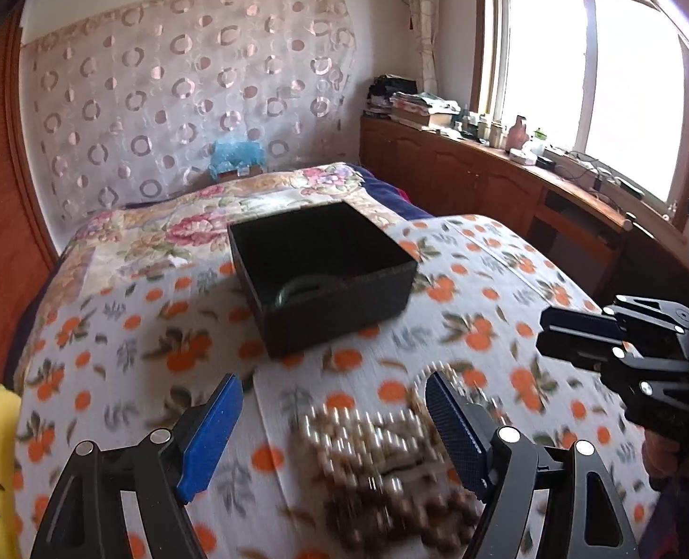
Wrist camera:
- Which would the camera see as farther away: pixel (x=346, y=178) or the box at (x=336, y=318)?
- pixel (x=346, y=178)
- Which would the camera see as farther away: pixel (x=125, y=166) or the beads at (x=383, y=451)?
- pixel (x=125, y=166)
- Which would the camera see as farther away: pixel (x=475, y=172) or pixel (x=245, y=123)?
- pixel (x=245, y=123)
- Which would the camera see as farther away: pixel (x=451, y=518) or pixel (x=306, y=280)?
- pixel (x=306, y=280)
- How far from the camera would you say pixel (x=525, y=113) is? No need to be exact.
- 1.4 m
